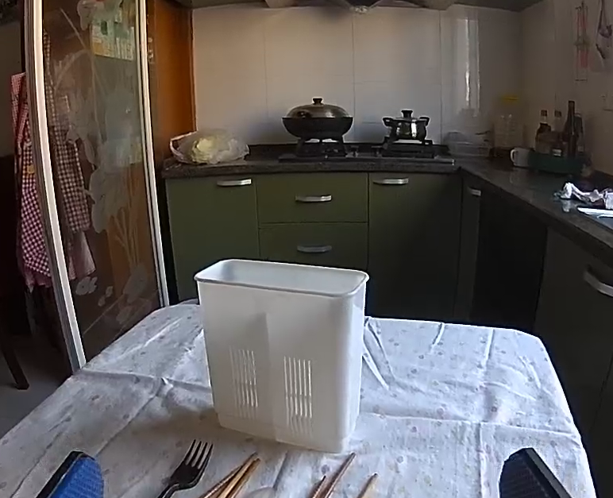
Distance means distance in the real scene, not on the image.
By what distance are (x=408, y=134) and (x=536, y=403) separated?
1.863 m

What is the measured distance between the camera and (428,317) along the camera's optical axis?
2177 mm

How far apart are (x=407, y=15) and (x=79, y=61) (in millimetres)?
1657

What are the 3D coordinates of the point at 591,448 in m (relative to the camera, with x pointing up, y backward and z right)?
(-0.378, -0.806, 0.583)

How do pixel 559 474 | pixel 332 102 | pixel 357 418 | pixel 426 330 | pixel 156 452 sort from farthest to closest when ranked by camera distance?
pixel 332 102, pixel 426 330, pixel 357 418, pixel 156 452, pixel 559 474

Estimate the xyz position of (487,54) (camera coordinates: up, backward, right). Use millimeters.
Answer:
(1054, -2327, 945)

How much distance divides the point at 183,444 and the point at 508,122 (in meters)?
2.381

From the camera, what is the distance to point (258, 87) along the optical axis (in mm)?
2443

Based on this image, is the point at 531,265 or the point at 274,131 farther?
the point at 274,131

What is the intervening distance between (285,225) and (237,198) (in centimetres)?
23.2

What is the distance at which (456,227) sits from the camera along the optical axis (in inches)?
79.95

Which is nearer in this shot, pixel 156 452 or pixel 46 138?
pixel 156 452

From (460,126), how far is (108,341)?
1.967 metres

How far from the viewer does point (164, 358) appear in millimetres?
601

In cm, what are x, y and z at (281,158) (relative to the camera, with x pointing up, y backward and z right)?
(39.7, -211.7, -10.7)

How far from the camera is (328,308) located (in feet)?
1.219

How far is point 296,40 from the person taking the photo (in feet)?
7.766

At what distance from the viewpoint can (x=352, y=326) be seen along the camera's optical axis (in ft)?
1.250

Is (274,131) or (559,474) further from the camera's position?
(274,131)

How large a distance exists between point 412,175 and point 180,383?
1.633 meters

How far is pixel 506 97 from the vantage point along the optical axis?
2.329 meters

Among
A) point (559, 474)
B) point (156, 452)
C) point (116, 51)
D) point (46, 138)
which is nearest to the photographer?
point (559, 474)

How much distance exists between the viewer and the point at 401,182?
6.549 feet
